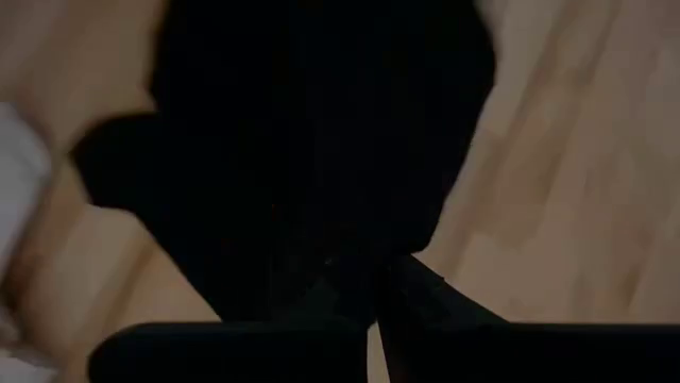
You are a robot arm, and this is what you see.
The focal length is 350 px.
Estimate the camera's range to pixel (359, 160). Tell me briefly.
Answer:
Somewhere near 26.7 cm.
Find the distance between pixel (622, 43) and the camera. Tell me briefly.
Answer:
Approximately 30.2 cm.
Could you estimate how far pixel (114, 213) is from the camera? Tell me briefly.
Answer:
Estimated at 25.1 cm.
